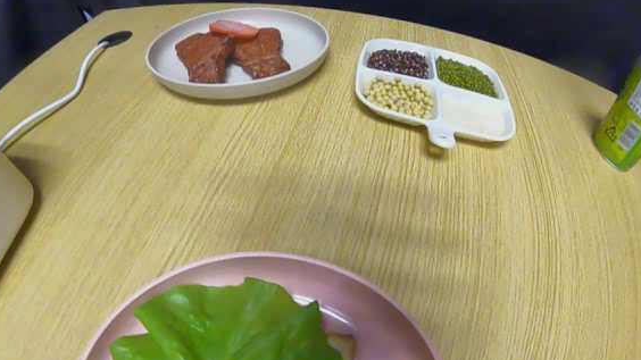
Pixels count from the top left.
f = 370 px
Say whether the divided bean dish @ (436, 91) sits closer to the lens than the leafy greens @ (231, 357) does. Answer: No
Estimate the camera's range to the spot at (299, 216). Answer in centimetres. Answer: 26.6 cm
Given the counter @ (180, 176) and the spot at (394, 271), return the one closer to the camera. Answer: The spot at (394, 271)
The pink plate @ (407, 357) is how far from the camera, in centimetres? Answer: 17.9 cm
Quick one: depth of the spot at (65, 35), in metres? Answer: 0.728 m
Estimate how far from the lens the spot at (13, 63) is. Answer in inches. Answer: 25.5 in
